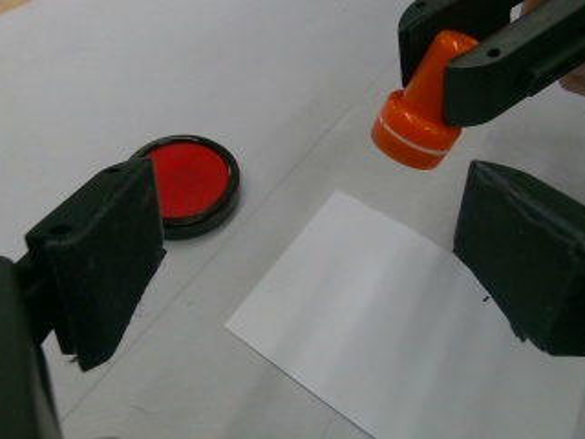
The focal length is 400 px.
Input: Okay, point (553, 244) versus point (379, 48): which one's closer to the camera?
A) point (553, 244) B) point (379, 48)
Output: A)
Input: In this image, which is closer: point (256, 299) or point (52, 81)?
A) point (52, 81) B) point (256, 299)
Output: B)
Input: Is point (183, 313) less than 80 mm out from the lens?
A) No B) Yes
Output: A)
Input: Compute the depth of point (150, 70) in camera coordinates.
A) 297 mm B) 1643 mm C) 929 mm D) 525 mm
Output: A)
Input: I'm checking: point (242, 408) further than 300 mm from the camera?
A) No B) Yes
Output: A)
Input: How distant is point (52, 81) from point (256, 299)?
A) 129 mm B) 229 mm
Output: B)
